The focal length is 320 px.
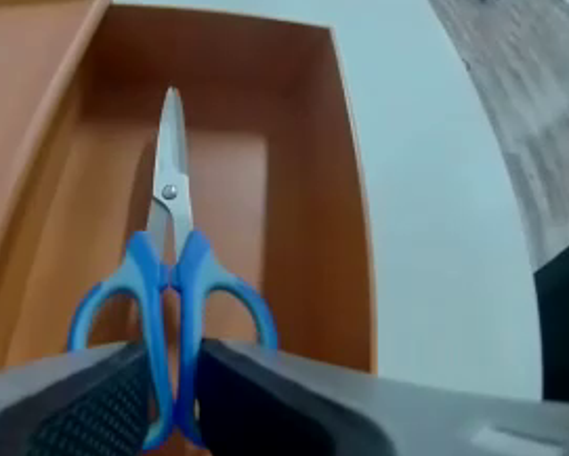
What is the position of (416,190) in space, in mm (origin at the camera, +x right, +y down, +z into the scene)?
(82, -22, 201)

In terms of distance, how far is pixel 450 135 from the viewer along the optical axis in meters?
0.228

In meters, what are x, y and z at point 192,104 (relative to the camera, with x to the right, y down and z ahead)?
(-0.051, -0.073, 0.170)

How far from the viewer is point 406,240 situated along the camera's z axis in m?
0.186

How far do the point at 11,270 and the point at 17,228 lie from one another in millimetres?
19

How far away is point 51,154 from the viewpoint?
0.119 metres

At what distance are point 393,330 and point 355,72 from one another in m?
0.177

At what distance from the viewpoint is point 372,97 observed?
0.730ft

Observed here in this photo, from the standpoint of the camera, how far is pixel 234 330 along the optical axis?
0.140 m

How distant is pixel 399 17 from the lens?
0.909ft

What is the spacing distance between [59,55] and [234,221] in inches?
4.40

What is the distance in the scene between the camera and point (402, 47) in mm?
256

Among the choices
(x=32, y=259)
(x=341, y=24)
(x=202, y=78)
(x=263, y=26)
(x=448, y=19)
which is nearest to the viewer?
(x=32, y=259)

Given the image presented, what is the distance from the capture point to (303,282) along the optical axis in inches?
6.07

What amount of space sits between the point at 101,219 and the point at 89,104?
7.6 cm

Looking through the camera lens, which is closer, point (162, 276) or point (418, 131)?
point (162, 276)

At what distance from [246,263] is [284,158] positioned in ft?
0.205

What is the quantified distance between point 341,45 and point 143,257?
22.5 cm

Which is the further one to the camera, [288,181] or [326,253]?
[288,181]

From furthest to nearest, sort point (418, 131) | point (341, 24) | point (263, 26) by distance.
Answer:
point (341, 24), point (418, 131), point (263, 26)

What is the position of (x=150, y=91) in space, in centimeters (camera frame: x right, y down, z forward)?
(-7.6, -8.2, 16.5)

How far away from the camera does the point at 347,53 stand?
236 millimetres
